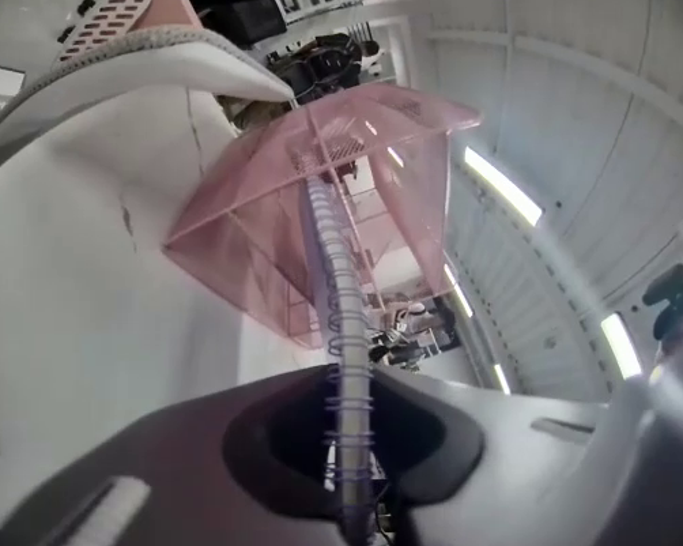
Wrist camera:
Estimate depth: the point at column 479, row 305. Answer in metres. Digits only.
3.65
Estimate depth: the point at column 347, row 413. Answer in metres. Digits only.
0.08
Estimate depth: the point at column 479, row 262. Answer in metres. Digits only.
3.36
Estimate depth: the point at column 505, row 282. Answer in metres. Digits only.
2.74
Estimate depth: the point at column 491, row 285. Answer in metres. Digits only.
3.18
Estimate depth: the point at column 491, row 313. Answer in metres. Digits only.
3.41
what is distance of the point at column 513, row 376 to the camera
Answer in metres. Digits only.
2.86
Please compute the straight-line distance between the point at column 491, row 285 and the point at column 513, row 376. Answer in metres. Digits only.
1.76
